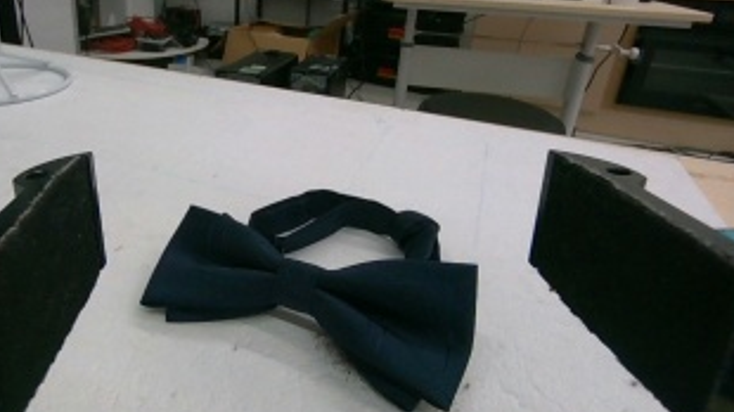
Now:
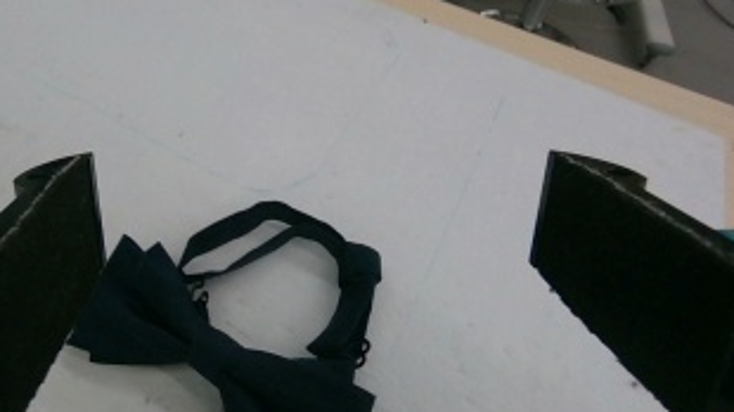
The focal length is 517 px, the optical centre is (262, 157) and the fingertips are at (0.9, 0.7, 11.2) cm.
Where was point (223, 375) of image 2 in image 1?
[318, 289]
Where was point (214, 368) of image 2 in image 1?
[308, 284]
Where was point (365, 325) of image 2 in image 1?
[438, 256]
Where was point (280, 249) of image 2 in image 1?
[333, 235]
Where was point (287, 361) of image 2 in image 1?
[381, 260]
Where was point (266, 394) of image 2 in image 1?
[365, 294]
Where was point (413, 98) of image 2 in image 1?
[413, 147]
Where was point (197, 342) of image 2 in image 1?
[287, 268]
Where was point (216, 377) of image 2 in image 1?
[311, 294]
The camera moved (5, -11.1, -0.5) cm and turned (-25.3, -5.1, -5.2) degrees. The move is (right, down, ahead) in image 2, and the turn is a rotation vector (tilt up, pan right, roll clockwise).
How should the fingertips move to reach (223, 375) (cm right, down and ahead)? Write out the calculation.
Match in image 1: (318, 289)
Lens distortion: small
Without the rotation = (318, 289) rotated by (25.3, 5.1, 5.2) degrees = (363, 64)
Parallax in y = 64 - 375 = -311 px
Pixels from centre = 64 - 157 = -93 px
Depth = (focal length * move down - pixels from centre * move ahead) / parallax = (517 * (-11.1) - (-93) * (-0.5)) / (-311) = (-5738.7 - 46.5) / (-311) = -5785.2 / (-311) = 18.6 cm
Right of the camera = (x - centre x) * depth / focal length = (223 - 262) * 18.6 / 517 = -1.4 cm
Down from the camera = (y - centre y) * depth / focal length = (375 - 157) * 18.6 / 517 = 7.8 cm
From the fingertips = (right, down, depth) - fingertips = (-1.4, 7.8, 18.6) - (0.9, 0.7, 11.2) = (-2.3, 7.1, 7.4) cm
If I closed now, would that point be between the fingertips? no
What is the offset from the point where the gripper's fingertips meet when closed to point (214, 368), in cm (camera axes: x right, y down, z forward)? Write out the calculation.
Match in image 1: (308, 284)
Lens distortion: small
Without the rotation = (308, 284) rotated by (25.3, 5.1, 5.2) degrees = (354, 58)
Parallax in y = 58 - 368 = -310 px
Pixels from centre = 58 - 157 = -99 px
Depth = (focal length * move down - pixels from centre * move ahead) / parallax = (517 * (-11.1) - (-99) * (-0.5)) / (-310) = (-5738.7 - 49.5) / (-310) = -5788.2 / (-310) = 18.7 cm
Right of the camera = (x - centre x) * depth / focal length = (214 - 262) * 18.7 / 517 = -1.7 cm
Down from the camera = (y - centre y) * depth / focal length = (368 - 157) * 18.7 / 517 = 7.6 cm
From the fingertips = (right, down, depth) - fingertips = (-1.7, 7.6, 18.7) - (0.9, 0.7, 11.2) = (-2.6, 6.9, 7.5) cm
If I closed now, would that point be between the fingertips? no
